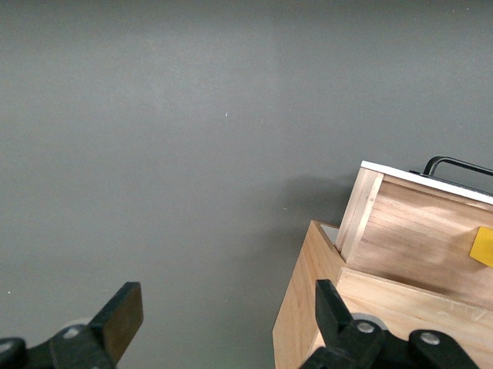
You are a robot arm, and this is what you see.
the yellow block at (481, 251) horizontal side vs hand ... Right.
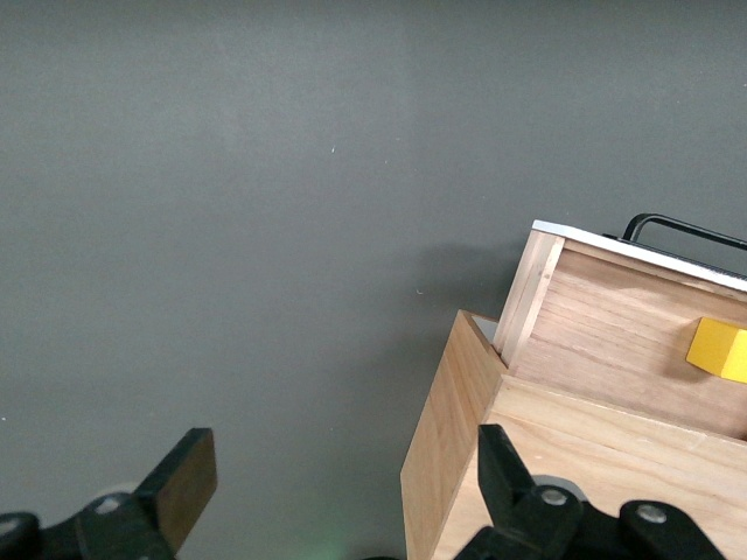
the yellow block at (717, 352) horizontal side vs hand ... Right.
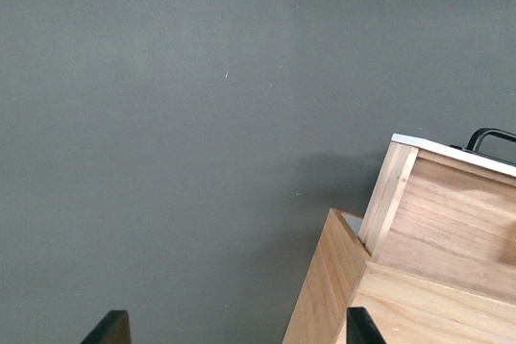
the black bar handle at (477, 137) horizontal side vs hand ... Right.
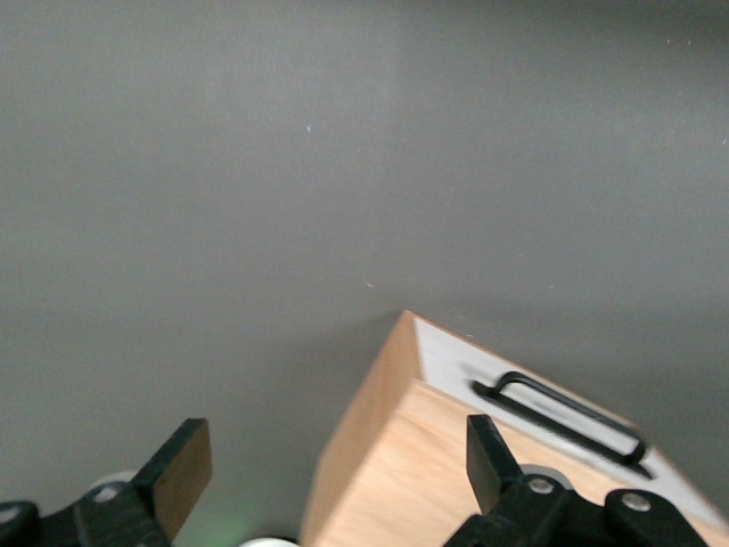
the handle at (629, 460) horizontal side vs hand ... Right.
